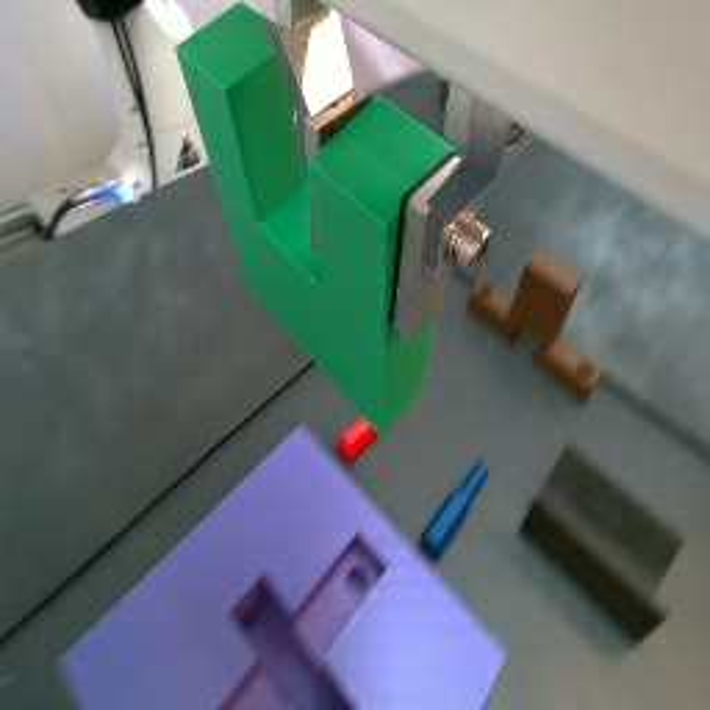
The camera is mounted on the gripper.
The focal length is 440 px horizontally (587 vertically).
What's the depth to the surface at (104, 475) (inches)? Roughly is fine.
16 inches.
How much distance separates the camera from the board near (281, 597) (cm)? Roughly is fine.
Estimated at 34 centimeters.
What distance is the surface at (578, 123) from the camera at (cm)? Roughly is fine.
It's roughly 6 centimeters from the lens.
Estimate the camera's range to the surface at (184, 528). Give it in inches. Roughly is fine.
The camera is 17 inches from the surface at (184, 528).
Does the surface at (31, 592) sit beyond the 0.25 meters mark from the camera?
Yes
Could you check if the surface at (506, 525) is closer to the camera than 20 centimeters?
No
